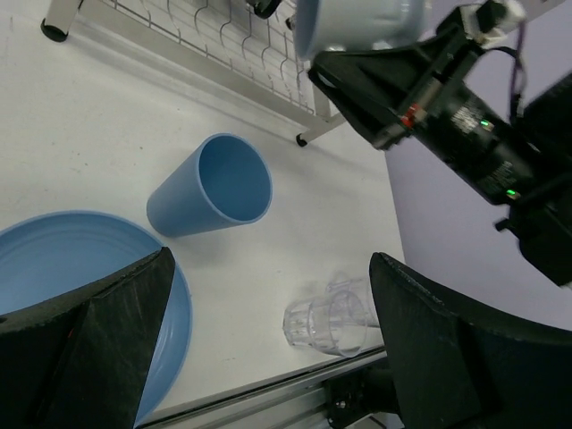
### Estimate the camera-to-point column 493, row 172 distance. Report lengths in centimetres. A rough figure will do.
29

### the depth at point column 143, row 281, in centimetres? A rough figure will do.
12

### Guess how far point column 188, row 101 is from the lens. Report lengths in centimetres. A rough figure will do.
47

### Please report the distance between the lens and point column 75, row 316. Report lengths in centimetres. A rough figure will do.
8

